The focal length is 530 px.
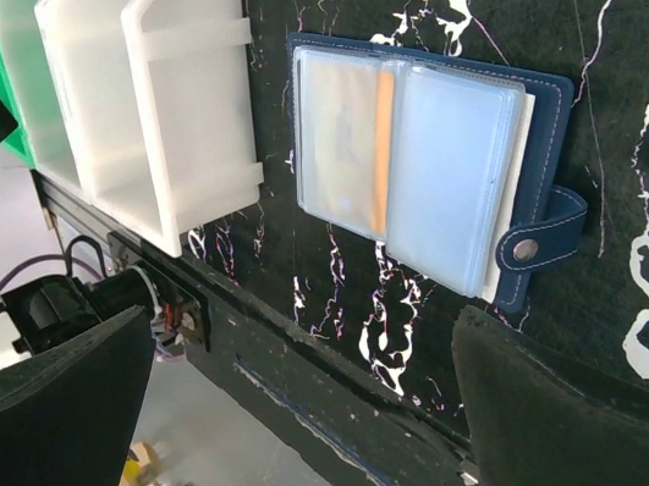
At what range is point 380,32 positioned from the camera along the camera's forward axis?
0.252 m

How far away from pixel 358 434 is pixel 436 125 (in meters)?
0.261

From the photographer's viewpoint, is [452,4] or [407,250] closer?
[452,4]

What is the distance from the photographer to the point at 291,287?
0.389m

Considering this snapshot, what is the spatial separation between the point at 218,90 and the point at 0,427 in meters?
0.273

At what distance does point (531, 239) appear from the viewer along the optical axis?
205 mm

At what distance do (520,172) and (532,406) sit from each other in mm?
135

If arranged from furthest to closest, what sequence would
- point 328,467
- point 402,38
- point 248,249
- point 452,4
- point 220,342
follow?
point 220,342, point 328,467, point 248,249, point 402,38, point 452,4

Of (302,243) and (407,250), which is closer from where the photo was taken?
(407,250)

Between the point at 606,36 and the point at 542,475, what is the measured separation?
0.521 ft

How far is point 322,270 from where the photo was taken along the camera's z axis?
35.5 centimetres

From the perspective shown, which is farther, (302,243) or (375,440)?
(375,440)

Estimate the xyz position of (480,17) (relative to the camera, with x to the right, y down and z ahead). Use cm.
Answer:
(6.3, -9.1, 21.6)

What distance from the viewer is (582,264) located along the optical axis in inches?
8.81

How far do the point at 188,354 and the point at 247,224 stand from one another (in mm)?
249

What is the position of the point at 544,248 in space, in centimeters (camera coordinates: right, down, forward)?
(8.6, 0.2, 20.9)

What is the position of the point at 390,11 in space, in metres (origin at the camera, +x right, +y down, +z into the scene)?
(0.030, -0.106, 0.245)

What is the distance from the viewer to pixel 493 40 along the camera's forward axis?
0.216 metres

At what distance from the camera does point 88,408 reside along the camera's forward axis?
10.2 centimetres

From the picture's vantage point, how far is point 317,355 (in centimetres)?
40.2

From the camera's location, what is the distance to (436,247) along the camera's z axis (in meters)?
0.252

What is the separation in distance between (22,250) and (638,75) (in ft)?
2.687

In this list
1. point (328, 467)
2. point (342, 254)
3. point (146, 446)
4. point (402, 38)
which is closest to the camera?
point (402, 38)
